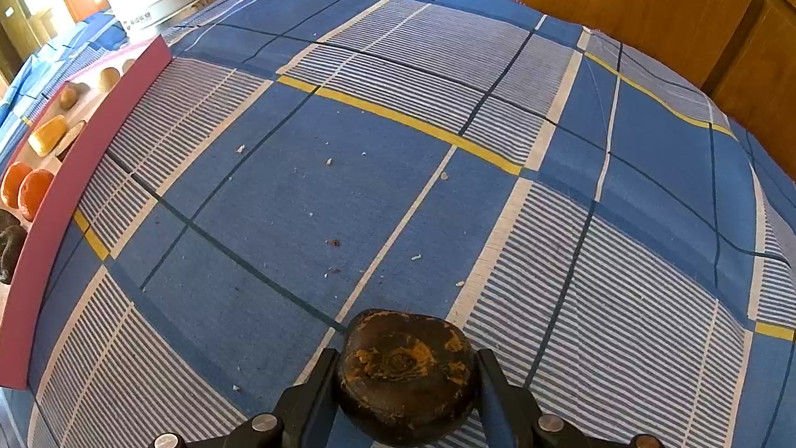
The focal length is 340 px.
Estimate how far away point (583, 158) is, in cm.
16.8
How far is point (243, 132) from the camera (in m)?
0.175
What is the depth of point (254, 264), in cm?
14.2
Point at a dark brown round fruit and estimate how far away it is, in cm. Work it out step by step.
Pixel: (406, 378)
Opposite edges: (334, 371), (476, 390)
Apparent size = sqrt((476 - 334)**2 + (390 - 371)**2) = 143 px
True size ~ 4.6 cm
Distance = focal length * true size / apparent size = 340 * 4.6 / 143 = 10.9 cm
